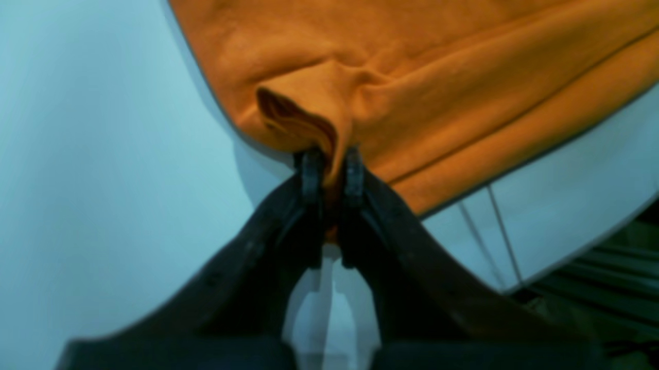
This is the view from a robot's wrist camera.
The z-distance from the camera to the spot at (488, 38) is 13.1 cm.
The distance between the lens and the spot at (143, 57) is 11.0 cm.
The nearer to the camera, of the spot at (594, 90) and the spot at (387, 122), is the spot at (387, 122).
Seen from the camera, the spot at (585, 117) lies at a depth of 13.9 cm.
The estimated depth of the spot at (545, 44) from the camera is 13.1 cm.
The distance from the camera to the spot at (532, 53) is 13.0 cm.
